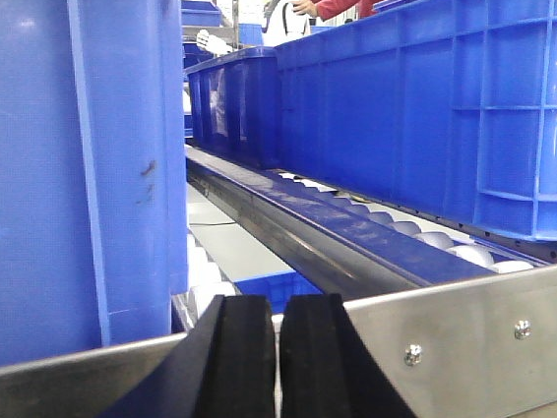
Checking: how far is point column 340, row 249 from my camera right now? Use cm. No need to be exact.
32 cm or so.

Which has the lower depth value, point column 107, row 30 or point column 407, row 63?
Point column 107, row 30, I think.

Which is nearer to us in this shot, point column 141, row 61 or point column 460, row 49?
That would be point column 141, row 61.

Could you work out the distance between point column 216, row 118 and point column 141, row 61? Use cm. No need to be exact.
About 70 cm, straight-line.

